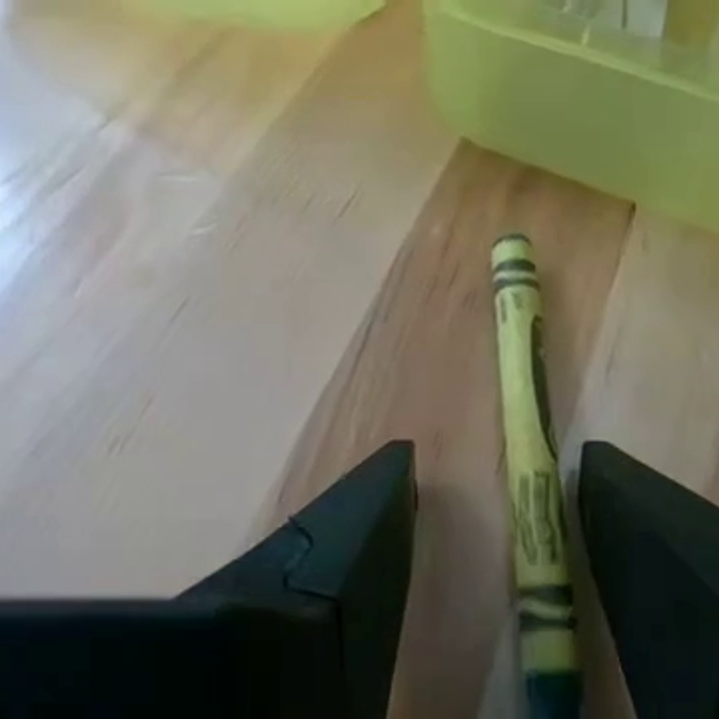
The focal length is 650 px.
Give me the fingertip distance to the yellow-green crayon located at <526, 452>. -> 1.2 cm
